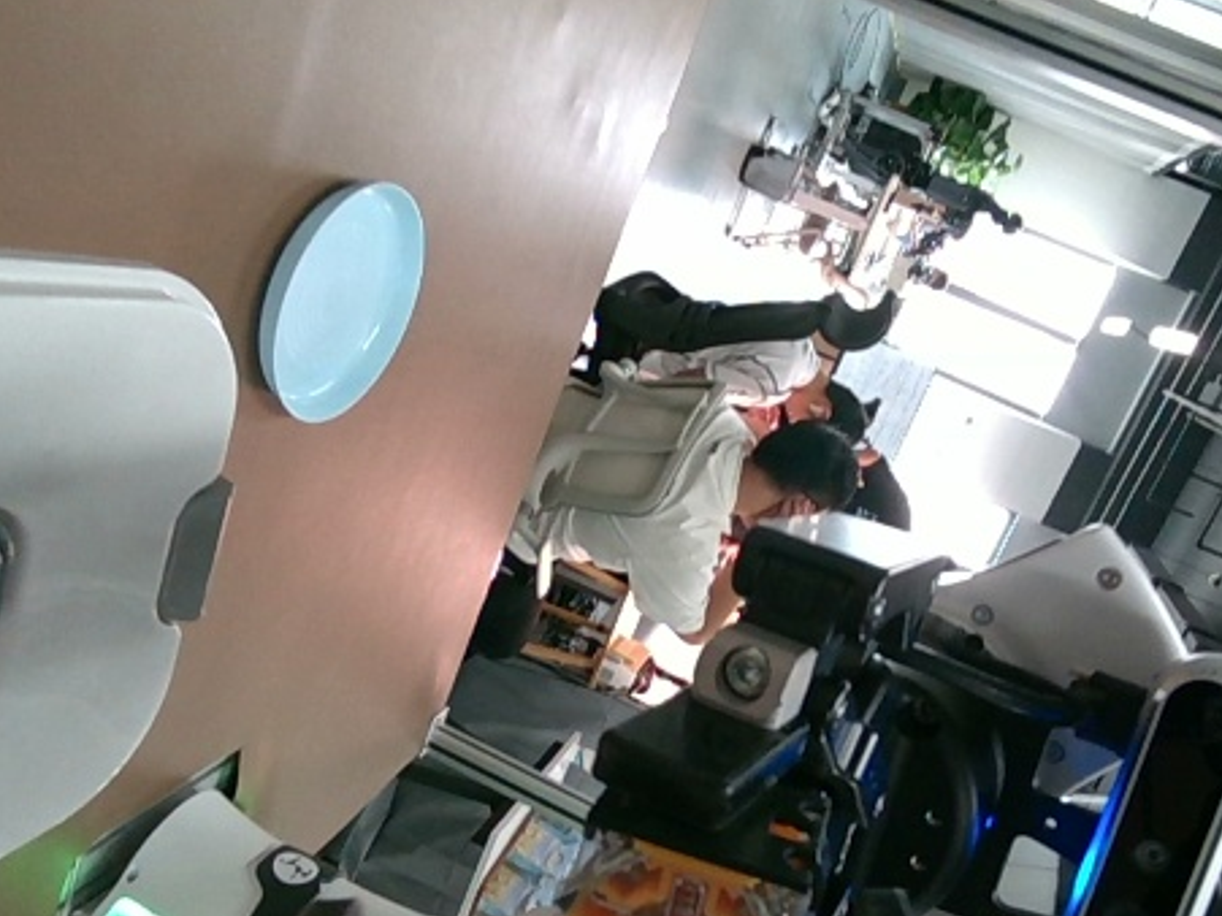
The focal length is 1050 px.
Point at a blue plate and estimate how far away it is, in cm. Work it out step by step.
Pixel: (342, 288)
Endpoints: (285, 408), (396, 188)
Span in the image = sqrt((396 - 285)**2 + (408 - 188)**2) = 246 px
Real span ~ 18.1 cm
Distance = focal length * real span / span in the image = 1050 * 18.1 / 246 = 77.3 cm
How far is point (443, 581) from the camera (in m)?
1.312
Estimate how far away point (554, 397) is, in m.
1.428
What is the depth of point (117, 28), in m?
0.490
